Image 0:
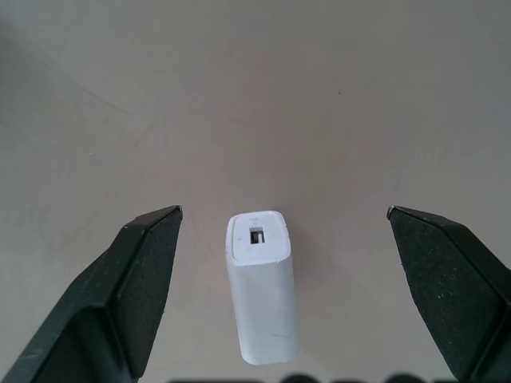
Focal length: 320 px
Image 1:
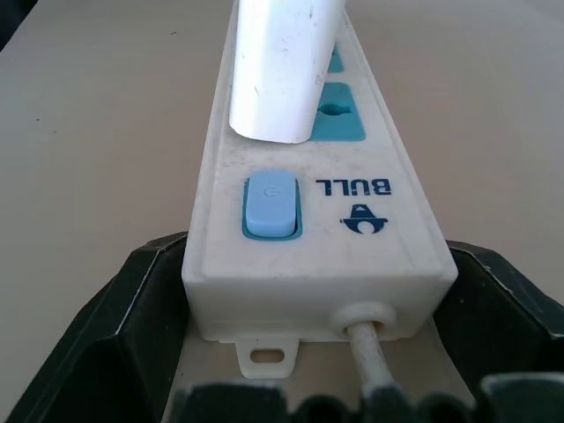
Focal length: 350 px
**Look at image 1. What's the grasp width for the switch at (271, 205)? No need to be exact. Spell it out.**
one centimetre

